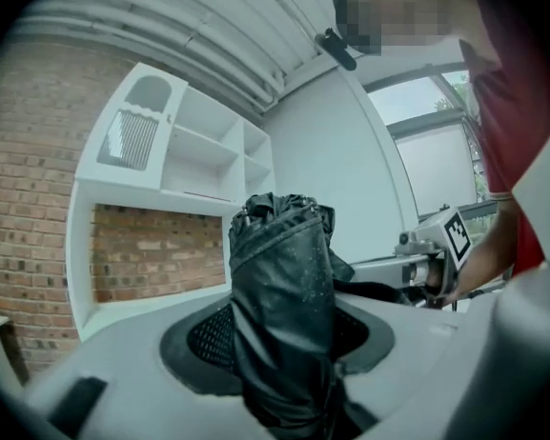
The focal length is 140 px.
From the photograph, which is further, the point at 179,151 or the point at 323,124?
the point at 323,124

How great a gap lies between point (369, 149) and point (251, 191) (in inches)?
37.79

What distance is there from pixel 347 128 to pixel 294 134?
1.741 ft

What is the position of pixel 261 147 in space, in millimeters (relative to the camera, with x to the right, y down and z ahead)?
(-109, -608, 1121)

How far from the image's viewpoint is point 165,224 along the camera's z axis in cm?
67.4

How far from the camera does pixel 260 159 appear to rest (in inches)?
43.82

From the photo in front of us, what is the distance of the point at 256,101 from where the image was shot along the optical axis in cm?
129.2

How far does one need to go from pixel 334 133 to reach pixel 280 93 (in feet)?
2.364

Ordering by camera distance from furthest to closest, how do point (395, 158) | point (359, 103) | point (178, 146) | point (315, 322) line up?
point (359, 103) → point (395, 158) → point (178, 146) → point (315, 322)

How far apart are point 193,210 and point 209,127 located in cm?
64.6

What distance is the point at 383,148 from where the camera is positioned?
823 millimetres

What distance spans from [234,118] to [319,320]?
1.133 m

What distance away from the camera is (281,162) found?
139.7 cm

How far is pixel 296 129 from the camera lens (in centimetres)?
131.8

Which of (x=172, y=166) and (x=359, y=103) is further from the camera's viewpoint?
(x=359, y=103)

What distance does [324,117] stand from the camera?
1.138 metres

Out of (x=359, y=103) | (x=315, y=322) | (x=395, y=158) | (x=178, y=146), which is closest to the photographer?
(x=315, y=322)

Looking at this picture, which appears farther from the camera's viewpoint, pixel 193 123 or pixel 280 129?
pixel 280 129

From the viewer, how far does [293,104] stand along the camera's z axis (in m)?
1.379

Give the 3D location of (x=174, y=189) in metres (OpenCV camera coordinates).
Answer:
(-0.549, -0.173, 0.687)

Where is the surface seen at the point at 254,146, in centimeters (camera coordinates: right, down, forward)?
(-17.6, -63.3, 114.5)

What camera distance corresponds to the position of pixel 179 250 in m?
0.714

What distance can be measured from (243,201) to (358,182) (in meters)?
0.811
